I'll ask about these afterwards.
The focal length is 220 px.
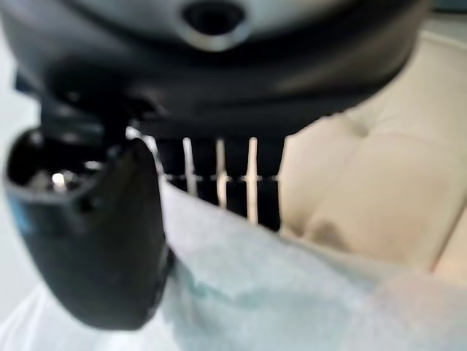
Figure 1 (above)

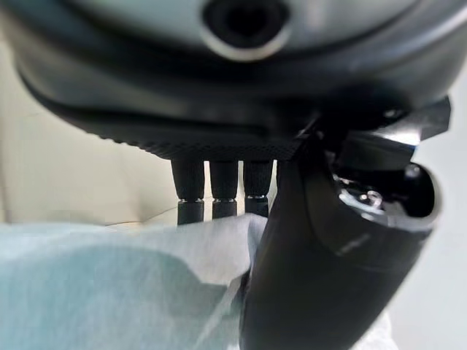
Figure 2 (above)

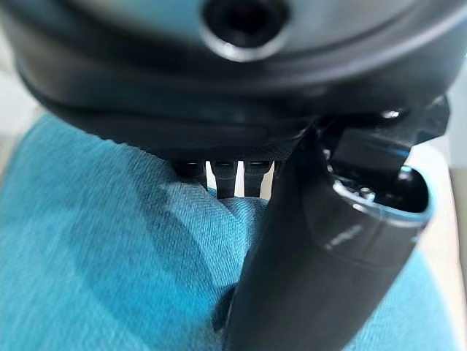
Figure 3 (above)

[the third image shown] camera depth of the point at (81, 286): 10.6 centimeters
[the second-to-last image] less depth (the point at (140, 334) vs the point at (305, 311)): the point at (305, 311)
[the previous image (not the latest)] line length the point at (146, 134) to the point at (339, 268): 7.2 centimeters
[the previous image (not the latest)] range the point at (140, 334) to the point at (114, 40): 13.6 centimeters
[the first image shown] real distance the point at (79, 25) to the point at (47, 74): 1.8 centimeters
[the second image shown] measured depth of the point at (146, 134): 6.8 centimeters
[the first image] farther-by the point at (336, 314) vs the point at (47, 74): 6.0 centimeters
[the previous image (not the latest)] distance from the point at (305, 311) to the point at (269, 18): 8.9 centimeters
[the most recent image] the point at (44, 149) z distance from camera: 13.4 centimeters
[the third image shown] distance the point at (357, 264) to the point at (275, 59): 5.7 centimeters
